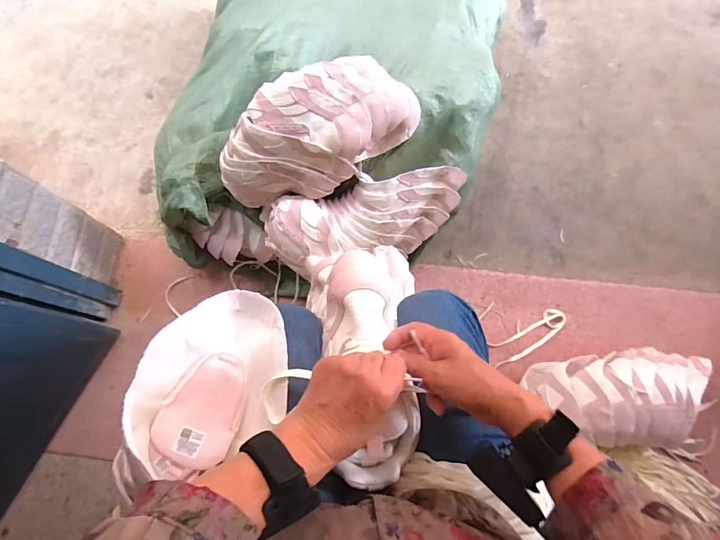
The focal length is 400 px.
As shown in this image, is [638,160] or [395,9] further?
[638,160]

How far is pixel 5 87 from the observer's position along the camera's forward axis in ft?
4.192

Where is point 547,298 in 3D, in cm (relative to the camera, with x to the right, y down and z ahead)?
(43.9, 6.6, 92.7)

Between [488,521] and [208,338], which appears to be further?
[208,338]

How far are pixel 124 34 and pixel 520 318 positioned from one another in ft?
5.039

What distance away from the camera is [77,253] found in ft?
2.769

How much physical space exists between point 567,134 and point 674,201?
1.074 feet

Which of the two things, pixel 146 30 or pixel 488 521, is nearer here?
pixel 488 521

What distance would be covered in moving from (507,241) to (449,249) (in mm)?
147

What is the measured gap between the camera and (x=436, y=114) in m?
0.775

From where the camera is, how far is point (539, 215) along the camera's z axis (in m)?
0.989

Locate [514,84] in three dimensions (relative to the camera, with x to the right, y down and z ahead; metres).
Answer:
(0.467, -0.558, 1.193)

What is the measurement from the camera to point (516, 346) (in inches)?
35.38

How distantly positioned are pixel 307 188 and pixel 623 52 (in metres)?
1.140

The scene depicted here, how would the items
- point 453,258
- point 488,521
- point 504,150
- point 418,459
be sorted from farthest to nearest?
point 504,150
point 453,258
point 418,459
point 488,521

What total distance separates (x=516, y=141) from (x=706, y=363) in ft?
2.207

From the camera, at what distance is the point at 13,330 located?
2.243ft

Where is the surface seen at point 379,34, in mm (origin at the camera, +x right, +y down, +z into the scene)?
(42, -500, 838)

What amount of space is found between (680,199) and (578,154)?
0.291 metres

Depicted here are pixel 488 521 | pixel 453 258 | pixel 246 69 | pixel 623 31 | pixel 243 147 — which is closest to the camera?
pixel 488 521

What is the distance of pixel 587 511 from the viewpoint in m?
0.276

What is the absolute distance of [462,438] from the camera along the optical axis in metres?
0.416

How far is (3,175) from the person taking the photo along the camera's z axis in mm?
659
